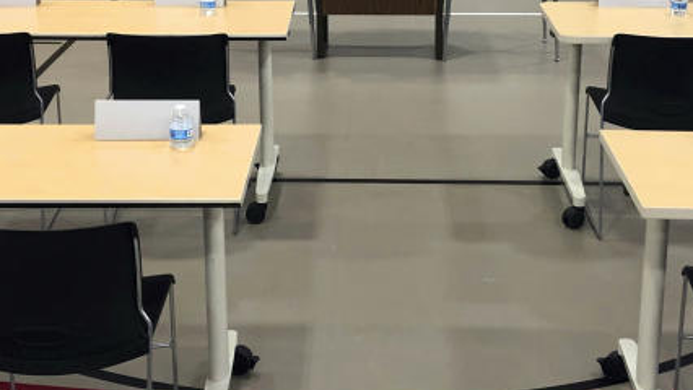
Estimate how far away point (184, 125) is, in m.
3.658
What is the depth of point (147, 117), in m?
3.746
